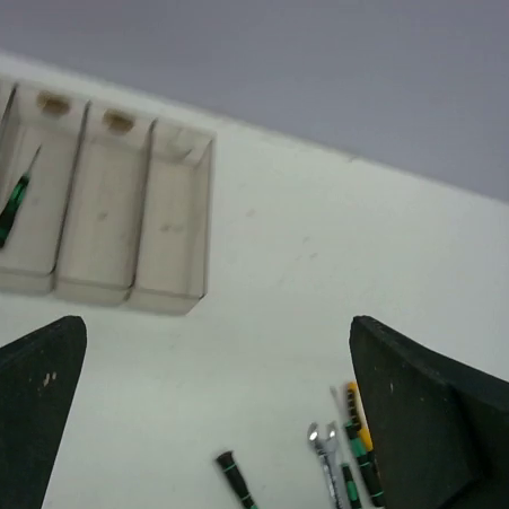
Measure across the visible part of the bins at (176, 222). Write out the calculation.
Real span ≈ 23.5 cm
Endpoints: (164, 312), (190, 127)
Apparent span = √((190 - 164)² + (312 - 127)²) = 187 px
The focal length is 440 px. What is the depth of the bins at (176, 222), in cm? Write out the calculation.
Depth = focal length × real span / apparent span = 440 × 23.5 / 187 = 55.3 cm
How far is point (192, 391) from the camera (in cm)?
49.3
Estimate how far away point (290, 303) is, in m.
0.583
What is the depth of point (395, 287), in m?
0.663
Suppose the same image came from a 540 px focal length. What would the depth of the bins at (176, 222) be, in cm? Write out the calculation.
Depth = focal length × real span / apparent span = 540 × 23.5 / 187 = 67.9 cm
